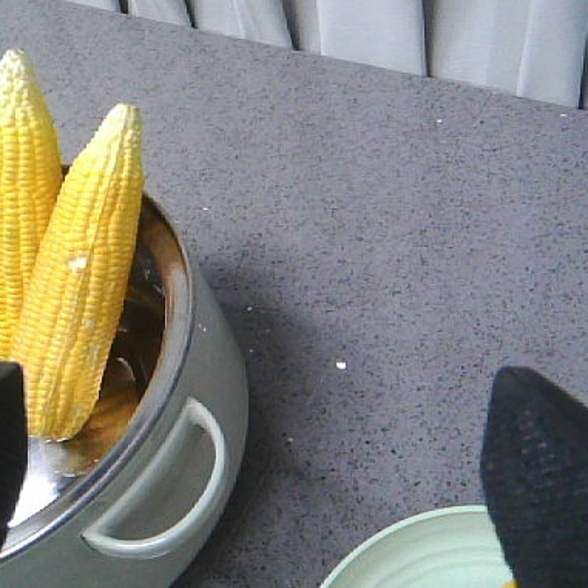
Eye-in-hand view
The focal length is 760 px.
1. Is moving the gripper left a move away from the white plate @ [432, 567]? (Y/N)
Y
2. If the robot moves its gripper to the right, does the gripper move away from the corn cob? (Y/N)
Y
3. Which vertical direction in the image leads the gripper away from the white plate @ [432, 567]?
up
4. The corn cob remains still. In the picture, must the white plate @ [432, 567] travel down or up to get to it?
up
